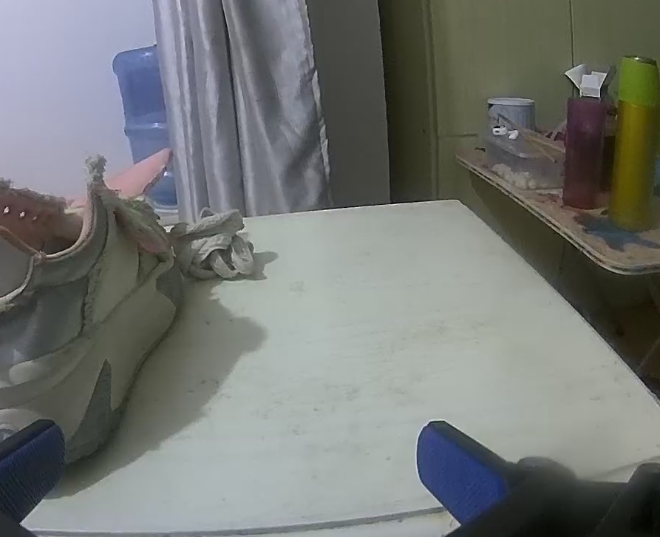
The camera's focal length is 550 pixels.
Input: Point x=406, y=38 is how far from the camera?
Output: approximately 114.4 cm
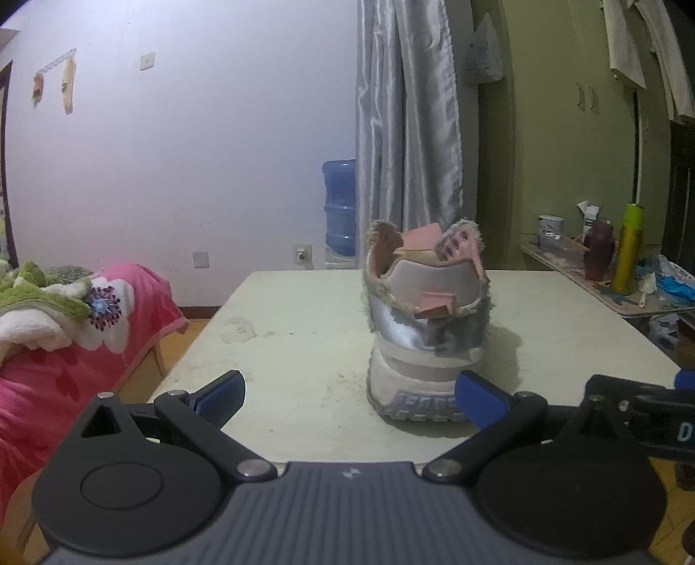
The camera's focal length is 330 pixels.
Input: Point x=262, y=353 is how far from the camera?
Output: approximately 31.7 cm
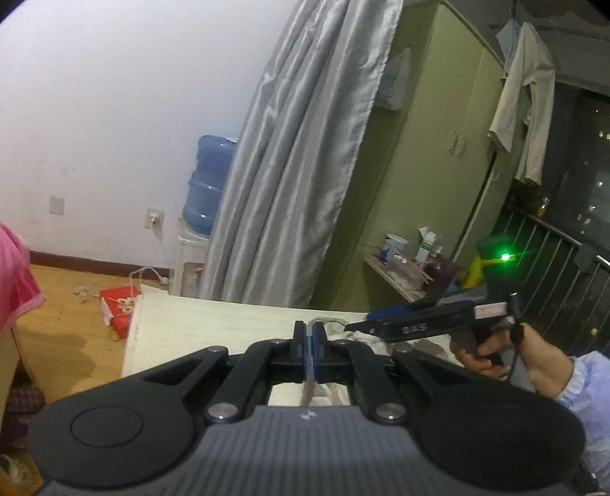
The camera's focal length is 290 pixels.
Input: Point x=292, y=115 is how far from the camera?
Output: approximately 81.1 cm
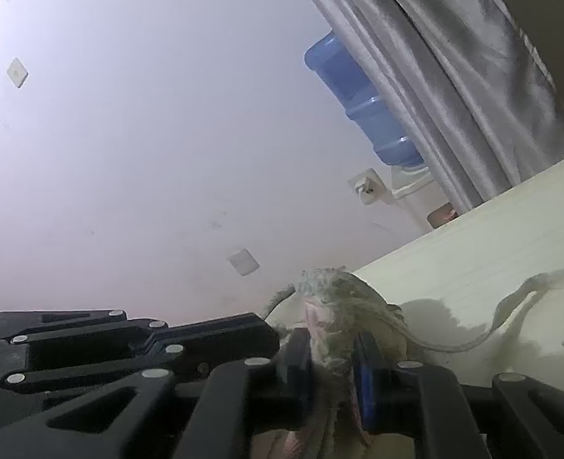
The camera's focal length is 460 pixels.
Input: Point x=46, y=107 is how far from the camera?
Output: approximately 154.3 cm
